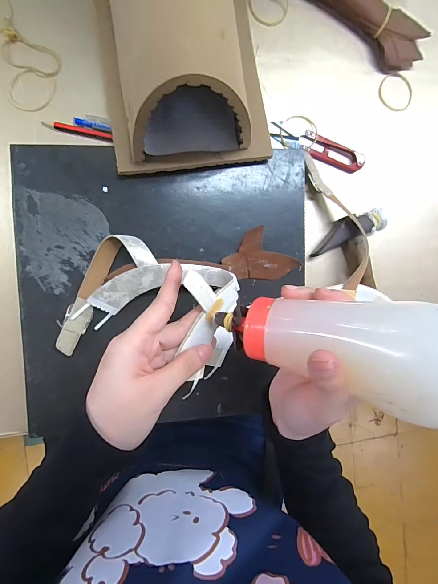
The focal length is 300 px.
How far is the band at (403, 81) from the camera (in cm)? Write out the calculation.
Opposite edges: (397, 72), (397, 112)
Physical span ≈ 5.1 cm
Span in pixels = 112 - 72 = 40 px
Depth = focal length * physical span / span in pixels = 300 * 5.1 / 40 = 38.2 cm
